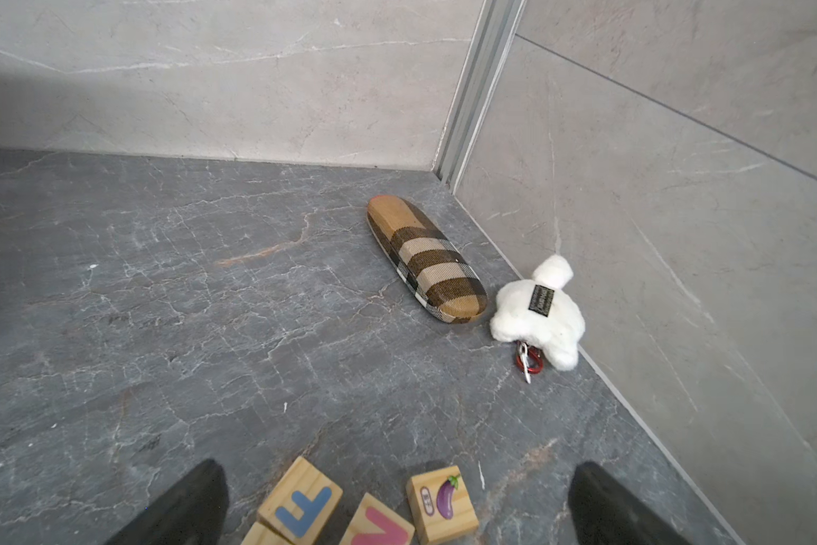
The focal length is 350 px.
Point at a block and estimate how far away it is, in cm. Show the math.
Location: (445, 518)
Endpoints: (412, 515), (468, 495)
Apparent size = √((468 − 412)² + (515 − 495)²) = 59 px
True size ≈ 3.3 cm
Depth = focal length × true size ÷ apparent size = 350 × 3.3 ÷ 59 = 19.6 cm
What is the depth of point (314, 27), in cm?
39.4
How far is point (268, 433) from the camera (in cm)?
20.9
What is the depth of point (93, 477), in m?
0.174
